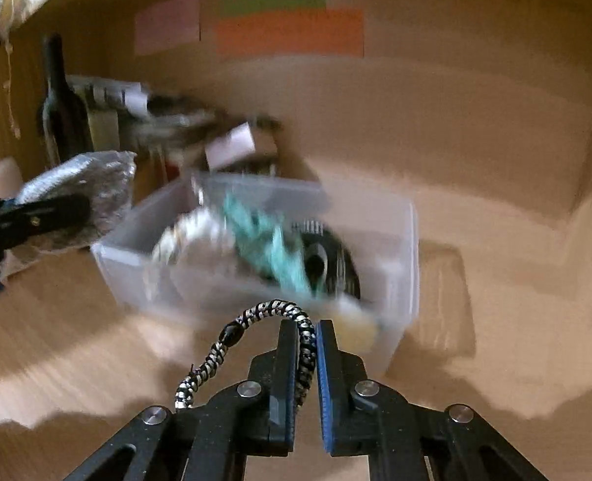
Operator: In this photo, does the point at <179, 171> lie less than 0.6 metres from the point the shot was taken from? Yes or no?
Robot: Yes
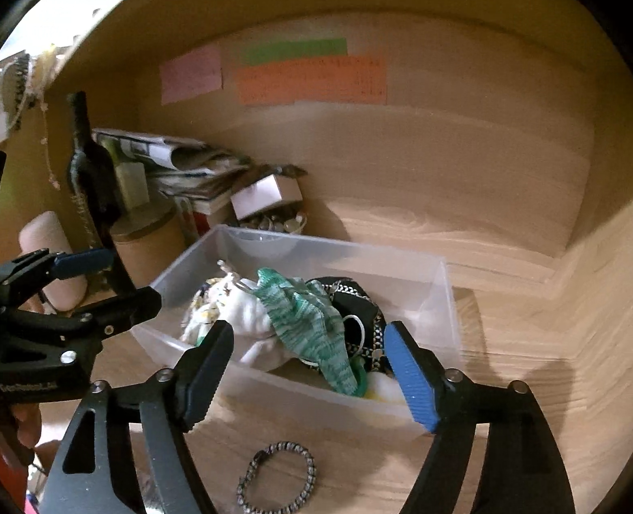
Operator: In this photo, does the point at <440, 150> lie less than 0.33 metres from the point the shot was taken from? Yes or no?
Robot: Yes
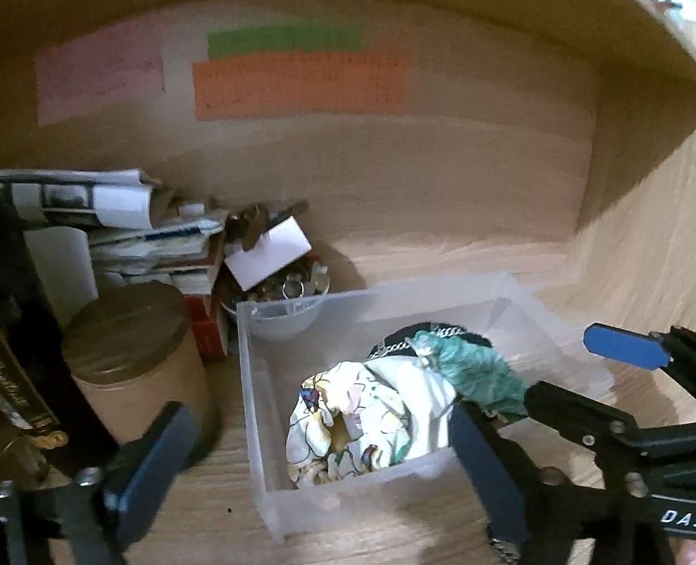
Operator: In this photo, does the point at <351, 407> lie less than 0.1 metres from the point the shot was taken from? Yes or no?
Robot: No
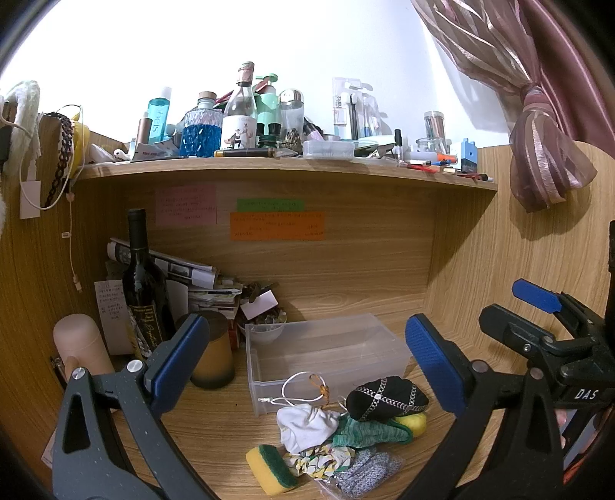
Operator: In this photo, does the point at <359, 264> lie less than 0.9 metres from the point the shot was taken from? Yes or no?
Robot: Yes
